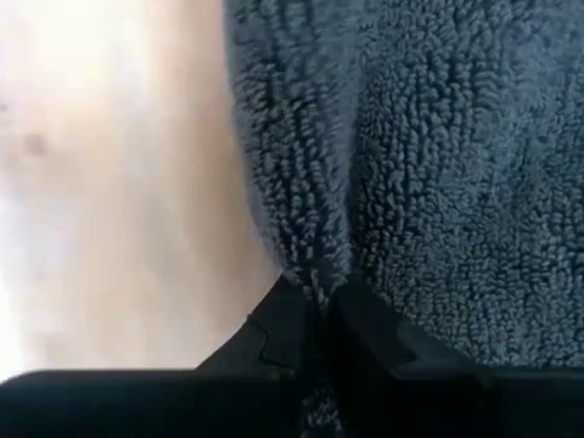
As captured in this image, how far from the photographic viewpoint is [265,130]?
3.70 inches

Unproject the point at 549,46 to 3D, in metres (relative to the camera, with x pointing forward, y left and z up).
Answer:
(0.095, -0.061, 0.041)

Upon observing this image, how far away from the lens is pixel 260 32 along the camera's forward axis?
0.091 m

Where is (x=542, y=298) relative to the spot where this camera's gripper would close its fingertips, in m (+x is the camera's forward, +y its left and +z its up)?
(0.001, -0.062, -0.003)

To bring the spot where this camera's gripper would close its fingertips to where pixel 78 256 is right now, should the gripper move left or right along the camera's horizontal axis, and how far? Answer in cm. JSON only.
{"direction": "left", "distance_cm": 6.4}

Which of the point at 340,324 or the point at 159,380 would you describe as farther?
the point at 340,324

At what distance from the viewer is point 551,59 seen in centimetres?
9.6

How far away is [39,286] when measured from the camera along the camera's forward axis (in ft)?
0.346

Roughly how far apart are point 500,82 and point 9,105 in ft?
0.402

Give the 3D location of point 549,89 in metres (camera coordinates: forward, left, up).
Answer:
(0.098, -0.063, 0.032)

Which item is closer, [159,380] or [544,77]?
[159,380]

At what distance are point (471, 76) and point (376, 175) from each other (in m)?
0.032

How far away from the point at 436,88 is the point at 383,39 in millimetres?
17

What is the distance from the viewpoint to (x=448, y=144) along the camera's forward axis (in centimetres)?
9.9

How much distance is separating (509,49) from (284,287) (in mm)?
77

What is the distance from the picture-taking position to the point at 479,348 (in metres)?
0.112

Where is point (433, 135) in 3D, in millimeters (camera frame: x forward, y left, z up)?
(99, -35, 21)

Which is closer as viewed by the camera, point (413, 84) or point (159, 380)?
point (159, 380)

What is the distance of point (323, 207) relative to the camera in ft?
0.314

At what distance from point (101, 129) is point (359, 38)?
0.068m

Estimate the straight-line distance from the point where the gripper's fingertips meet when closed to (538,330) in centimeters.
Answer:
6.4

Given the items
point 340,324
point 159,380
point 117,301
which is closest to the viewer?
point 159,380

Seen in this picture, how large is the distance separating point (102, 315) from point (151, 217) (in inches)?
1.25

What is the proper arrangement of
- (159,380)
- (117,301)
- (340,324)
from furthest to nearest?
(117,301)
(340,324)
(159,380)

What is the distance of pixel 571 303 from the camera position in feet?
0.364

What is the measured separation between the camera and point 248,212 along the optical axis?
0.101 metres
